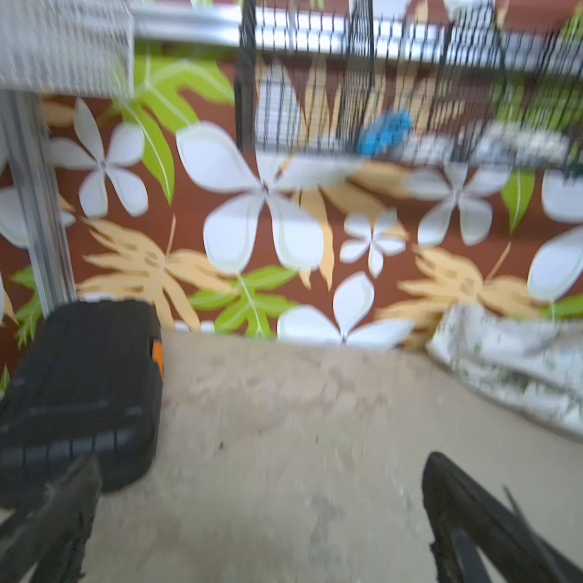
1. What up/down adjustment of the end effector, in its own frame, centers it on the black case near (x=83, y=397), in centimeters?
Down 13.3 centimeters.
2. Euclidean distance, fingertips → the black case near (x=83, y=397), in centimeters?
26.8 centimeters.
